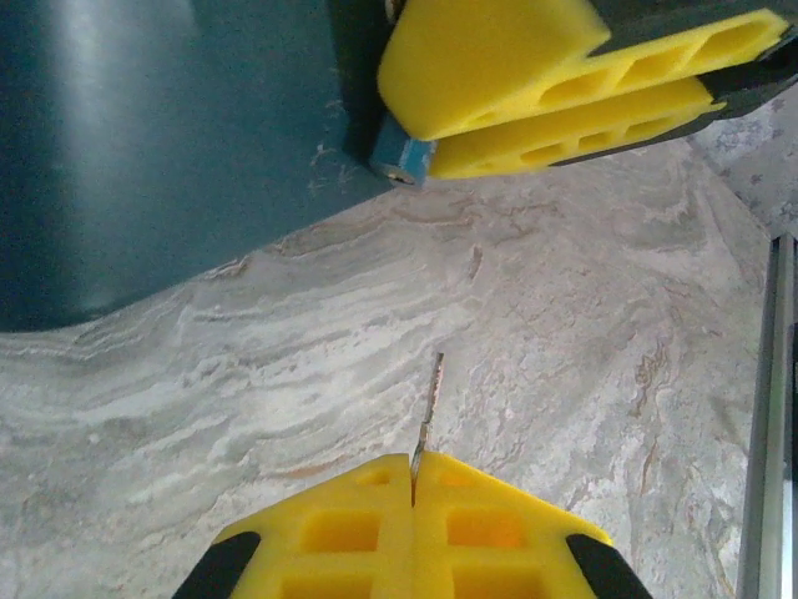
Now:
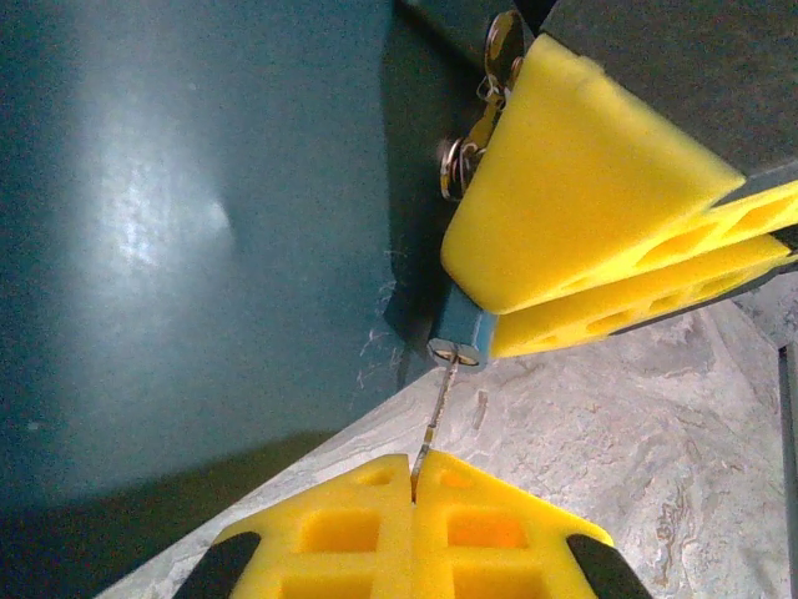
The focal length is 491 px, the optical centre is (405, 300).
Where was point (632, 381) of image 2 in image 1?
[623, 252]
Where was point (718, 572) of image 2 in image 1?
[687, 412]
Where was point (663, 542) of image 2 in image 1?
[640, 385]
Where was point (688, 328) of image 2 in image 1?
[684, 211]
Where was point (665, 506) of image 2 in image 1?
[644, 357]
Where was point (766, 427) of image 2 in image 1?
[748, 303]
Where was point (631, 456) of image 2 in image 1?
[616, 314]
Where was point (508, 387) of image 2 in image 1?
[502, 246]
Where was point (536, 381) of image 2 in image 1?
[530, 243]
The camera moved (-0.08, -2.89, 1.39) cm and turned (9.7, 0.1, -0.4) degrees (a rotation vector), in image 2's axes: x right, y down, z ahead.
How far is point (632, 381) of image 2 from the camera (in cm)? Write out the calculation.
Match in image 1: (623, 252)
Lens distortion: small
With the camera's turn undone = (623, 252) rotated by (-9.7, -0.1, 0.4) degrees = (622, 337)
Disparity in y = 337 − 381 = -44 px
Pixels from centre = 337 − 300 = 37 px
Depth = (focal length × move down − pixels from centre × move ahead) / disparity = (491 × (-2.89) − 37 × 1.39) / (-44) = (-1418.99 − 51.43) / (-44) = -1470.42 / (-44) = 33.4 cm
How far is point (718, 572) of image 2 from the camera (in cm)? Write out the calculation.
Match in image 1: (687, 412)
Lens distortion: small
With the camera's turn undone = (687, 412) rotated by (-9.7, -0.1, 0.4) degrees = (700, 506)
Disparity in y = 506 − 572 = -66 px
Pixels from centre = 506 − 300 = 206 px
Depth = (focal length × move down − pixels from centre × move ahead) / disparity = (491 × (-2.89) − 206 × 1.39) / (-66) = (-1418.99 − 286.34) / (-66) = -1705.33 / (-66) = 25.8 cm
